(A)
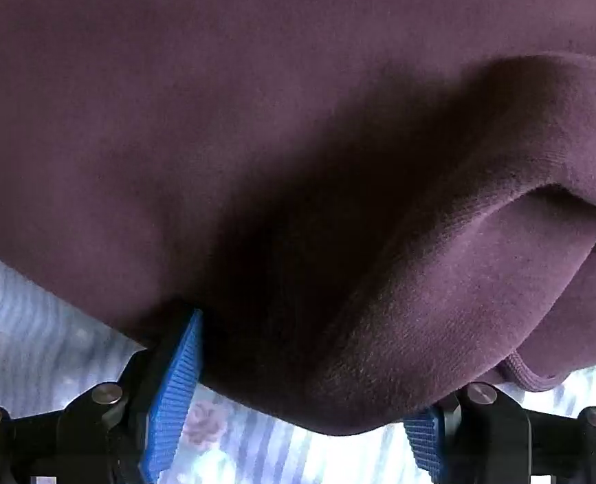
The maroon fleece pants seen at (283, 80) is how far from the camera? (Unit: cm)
around 10.2cm
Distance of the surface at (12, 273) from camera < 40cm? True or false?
true
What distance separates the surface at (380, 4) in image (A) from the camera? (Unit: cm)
around 9.8cm
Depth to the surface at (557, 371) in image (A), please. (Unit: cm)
around 11.5cm
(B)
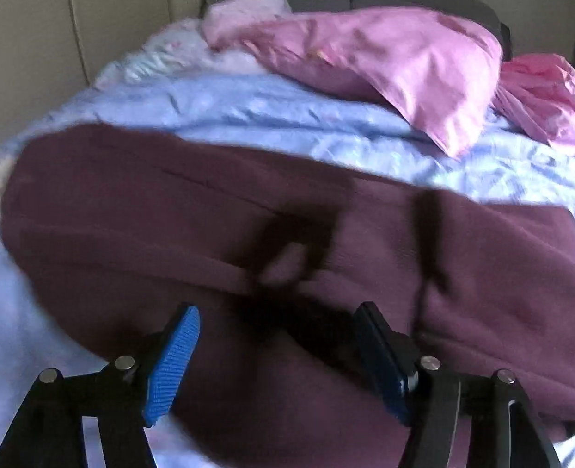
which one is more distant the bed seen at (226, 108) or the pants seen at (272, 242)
the bed
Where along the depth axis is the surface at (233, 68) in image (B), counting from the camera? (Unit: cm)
around 47.7cm
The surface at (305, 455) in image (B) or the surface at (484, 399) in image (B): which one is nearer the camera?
the surface at (484, 399) in image (B)
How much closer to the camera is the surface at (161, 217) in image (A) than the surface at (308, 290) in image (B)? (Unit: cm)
2.2cm
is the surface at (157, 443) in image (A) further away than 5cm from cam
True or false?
true
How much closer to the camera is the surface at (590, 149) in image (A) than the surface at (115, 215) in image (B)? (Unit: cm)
14.0cm
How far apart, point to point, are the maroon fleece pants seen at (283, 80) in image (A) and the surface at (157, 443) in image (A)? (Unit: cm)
around 8.8cm
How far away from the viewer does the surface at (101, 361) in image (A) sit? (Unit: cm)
around 14.0cm
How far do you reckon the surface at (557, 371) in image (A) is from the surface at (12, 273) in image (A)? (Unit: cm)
around 21.0cm
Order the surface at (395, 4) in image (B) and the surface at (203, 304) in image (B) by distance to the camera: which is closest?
the surface at (203, 304) in image (B)
